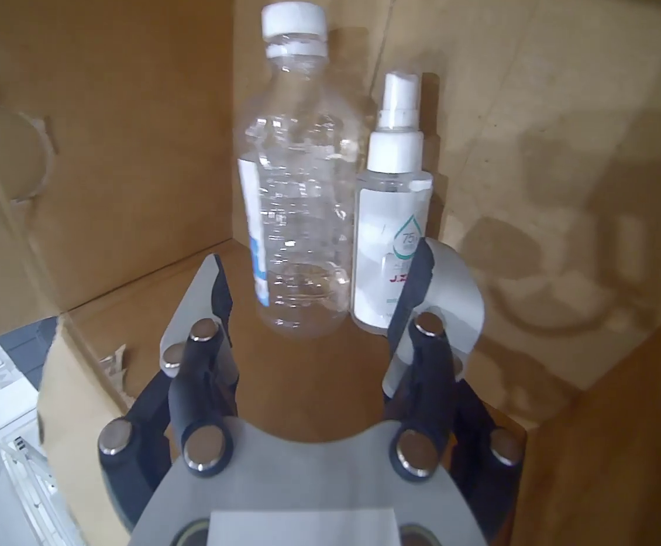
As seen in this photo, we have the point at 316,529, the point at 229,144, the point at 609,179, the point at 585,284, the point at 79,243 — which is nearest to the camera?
the point at 316,529

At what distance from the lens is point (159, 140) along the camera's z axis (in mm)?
185

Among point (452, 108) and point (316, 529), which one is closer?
point (316, 529)

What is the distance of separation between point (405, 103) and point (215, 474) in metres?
0.147

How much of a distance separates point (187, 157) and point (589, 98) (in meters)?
0.240

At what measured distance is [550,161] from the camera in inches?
4.55

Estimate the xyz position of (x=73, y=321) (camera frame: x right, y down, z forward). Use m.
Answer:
(-0.180, 0.035, 0.183)

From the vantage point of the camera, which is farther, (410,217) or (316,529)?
(410,217)

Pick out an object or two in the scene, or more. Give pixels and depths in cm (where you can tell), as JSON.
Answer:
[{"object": "clear water bottle", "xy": [296, 206]}, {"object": "small spray bottle", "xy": [389, 223], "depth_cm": 14.4}]

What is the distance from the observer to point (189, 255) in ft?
0.838

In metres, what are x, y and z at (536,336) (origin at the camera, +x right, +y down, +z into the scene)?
(0.111, 0.035, 0.153)

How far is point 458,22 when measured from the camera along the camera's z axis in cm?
11.0

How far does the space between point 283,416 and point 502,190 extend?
0.168 meters

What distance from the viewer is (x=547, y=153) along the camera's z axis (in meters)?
0.115

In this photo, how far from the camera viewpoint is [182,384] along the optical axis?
6.8 cm

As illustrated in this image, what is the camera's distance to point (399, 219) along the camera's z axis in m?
0.142

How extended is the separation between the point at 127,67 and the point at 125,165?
60mm

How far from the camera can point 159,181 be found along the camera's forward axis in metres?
0.199
